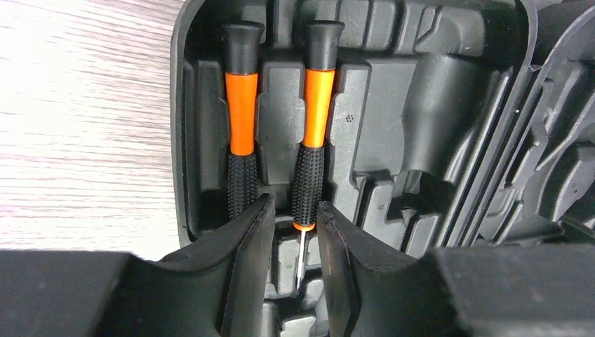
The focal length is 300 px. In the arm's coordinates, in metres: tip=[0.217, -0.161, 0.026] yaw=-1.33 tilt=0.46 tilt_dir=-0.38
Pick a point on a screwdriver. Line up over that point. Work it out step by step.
Screwdriver: pixel (323, 31)
Spot straight below the gripper: (291, 206)
Offset right in the picture ≈ 0.009 m
Offset up in the picture ≈ 0.079 m
Picture right, in the arm's axes = (cos(yaw), sin(yaw)) = (cos(-1.33), sin(-1.33)) = (0.238, -0.971)
Picture up, in the arm's axes = (-sin(yaw), cos(yaw)) = (0.971, 0.238)
Move = offset right × picture right + offset up × picture up = 0.009 × (0.238, -0.971) + 0.079 × (0.971, 0.238) = (0.079, 0.010) m
New position = tip + move = (0.217, -0.161) + (0.079, 0.010) = (0.296, -0.151) m
Distance to move = √(0.079² + 0.010²) = 0.080 m
Already lined up (within 0.02 m)? 0.080 ≥ 0.02, so no
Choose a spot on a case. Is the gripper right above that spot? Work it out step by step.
Case: pixel (459, 147)
Spot straight below the gripper: (291, 206)
Offset right in the picture ≈ 0.079 m
Offset up in the picture ≈ 0.028 m
Picture right, in the arm's axes = (cos(yaw), sin(yaw)) = (cos(-1.33), sin(-1.33)) = (0.238, -0.971)
Picture up, in the arm's axes = (-sin(yaw), cos(yaw)) = (0.971, 0.238)
Move = offset right × picture right + offset up × picture up = 0.079 × (0.238, -0.971) + 0.028 × (0.971, 0.238) = (0.046, -0.070) m
New position = tip + move = (0.217, -0.161) + (0.046, -0.070) = (0.263, -0.231) m
Distance to move = √(0.046² + (-0.070)²) = 0.084 m
Lined up (within 0.02 m)? 0.084 ≥ 0.02, so no
